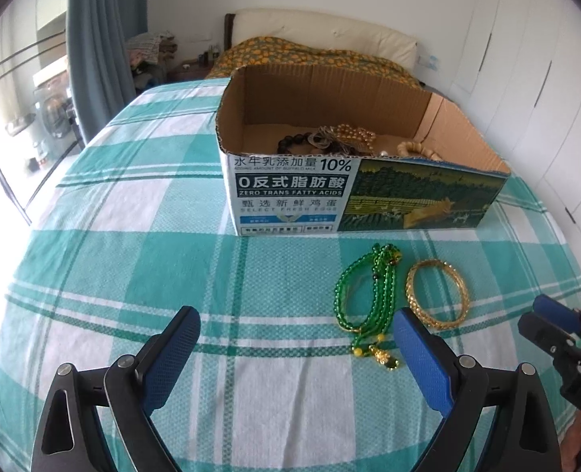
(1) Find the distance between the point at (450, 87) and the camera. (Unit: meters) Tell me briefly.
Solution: Somewhere near 2.01 m.
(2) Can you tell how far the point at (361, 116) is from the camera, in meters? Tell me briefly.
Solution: It's 0.32 m away.
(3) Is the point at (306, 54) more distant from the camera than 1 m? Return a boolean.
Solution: true
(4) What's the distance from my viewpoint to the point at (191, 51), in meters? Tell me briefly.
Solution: The camera is 1.72 m from the point at (191, 51).
